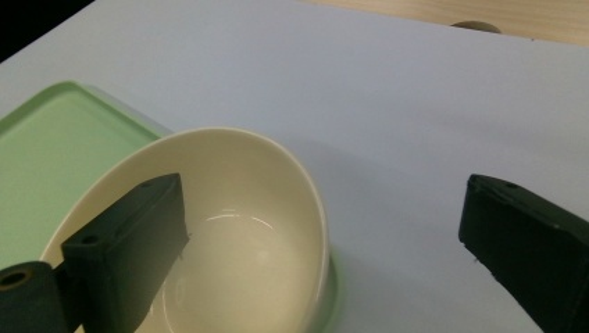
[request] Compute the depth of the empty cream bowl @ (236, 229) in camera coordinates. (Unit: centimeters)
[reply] 17.9 cm.
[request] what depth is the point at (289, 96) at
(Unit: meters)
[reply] 0.244 m.
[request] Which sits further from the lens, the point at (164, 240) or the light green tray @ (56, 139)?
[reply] The light green tray @ (56, 139).
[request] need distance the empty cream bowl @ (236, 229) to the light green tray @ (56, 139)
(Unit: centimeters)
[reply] 22.4 cm.
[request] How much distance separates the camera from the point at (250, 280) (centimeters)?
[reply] 16.4 cm.
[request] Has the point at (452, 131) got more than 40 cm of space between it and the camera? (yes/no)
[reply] No.
